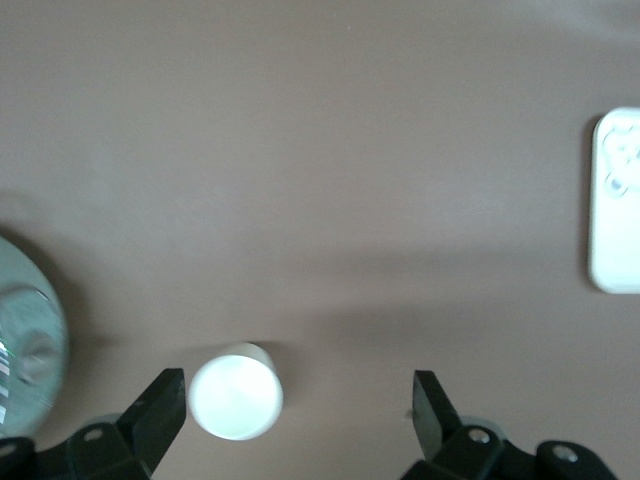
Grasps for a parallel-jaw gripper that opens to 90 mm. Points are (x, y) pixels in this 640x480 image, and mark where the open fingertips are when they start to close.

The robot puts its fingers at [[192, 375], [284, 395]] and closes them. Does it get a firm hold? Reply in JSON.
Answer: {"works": true}

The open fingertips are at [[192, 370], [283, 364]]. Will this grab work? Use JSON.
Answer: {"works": true}

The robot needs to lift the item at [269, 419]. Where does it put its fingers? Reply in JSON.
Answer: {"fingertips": [[193, 375], [283, 396]]}

